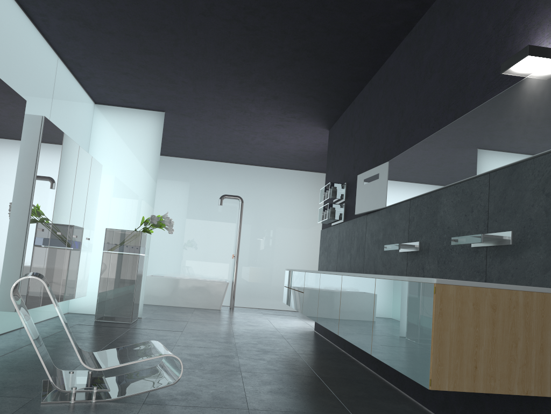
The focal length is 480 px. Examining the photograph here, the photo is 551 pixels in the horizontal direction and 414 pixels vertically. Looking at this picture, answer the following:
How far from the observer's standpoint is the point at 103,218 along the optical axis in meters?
8.54

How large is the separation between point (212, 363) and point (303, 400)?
150 centimetres

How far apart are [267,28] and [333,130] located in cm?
353

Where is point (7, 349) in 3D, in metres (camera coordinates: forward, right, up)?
(4.99, -2.81, -1.38)

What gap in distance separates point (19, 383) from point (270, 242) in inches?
361

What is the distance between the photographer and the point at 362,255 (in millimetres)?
6171

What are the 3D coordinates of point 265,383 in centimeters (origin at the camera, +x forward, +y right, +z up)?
(447, -9, -155)

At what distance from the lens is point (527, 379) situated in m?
2.46

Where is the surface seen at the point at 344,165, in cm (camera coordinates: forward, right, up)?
(769, 111, 84)

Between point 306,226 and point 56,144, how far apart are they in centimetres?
790

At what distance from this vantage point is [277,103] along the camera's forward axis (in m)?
7.93

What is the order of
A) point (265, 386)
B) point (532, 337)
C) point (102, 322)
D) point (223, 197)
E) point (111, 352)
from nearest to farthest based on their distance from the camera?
point (532, 337), point (111, 352), point (265, 386), point (102, 322), point (223, 197)

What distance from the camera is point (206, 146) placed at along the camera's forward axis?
444 inches

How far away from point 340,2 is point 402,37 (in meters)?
0.99

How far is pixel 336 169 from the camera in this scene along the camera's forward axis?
324 inches

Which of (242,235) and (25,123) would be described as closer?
(25,123)

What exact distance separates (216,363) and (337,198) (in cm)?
333

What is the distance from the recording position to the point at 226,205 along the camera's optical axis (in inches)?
499

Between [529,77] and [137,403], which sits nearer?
[529,77]

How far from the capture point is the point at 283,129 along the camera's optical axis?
9341mm

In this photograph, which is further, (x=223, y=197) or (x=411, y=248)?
(x=223, y=197)

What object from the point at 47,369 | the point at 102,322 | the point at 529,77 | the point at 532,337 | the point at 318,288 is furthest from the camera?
the point at 102,322

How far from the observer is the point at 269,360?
556 centimetres
